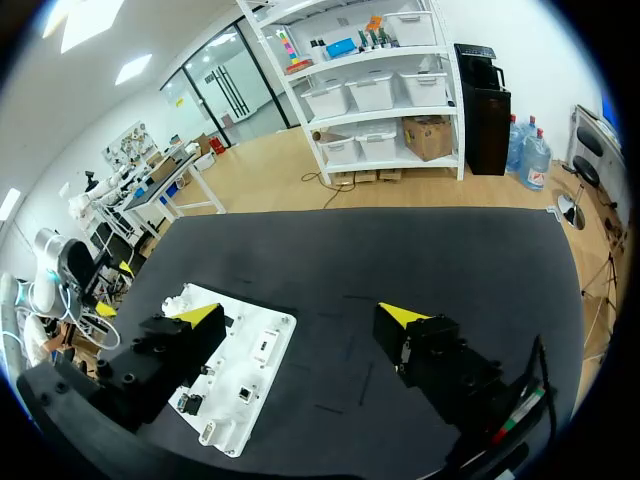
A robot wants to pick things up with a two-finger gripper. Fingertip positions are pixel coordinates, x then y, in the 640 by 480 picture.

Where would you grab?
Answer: [[252, 340], [289, 358]]

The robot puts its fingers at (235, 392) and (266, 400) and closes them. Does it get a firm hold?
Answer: Yes

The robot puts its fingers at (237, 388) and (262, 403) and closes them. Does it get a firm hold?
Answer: Yes

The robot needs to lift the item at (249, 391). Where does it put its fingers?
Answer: [[250, 410], [251, 379]]

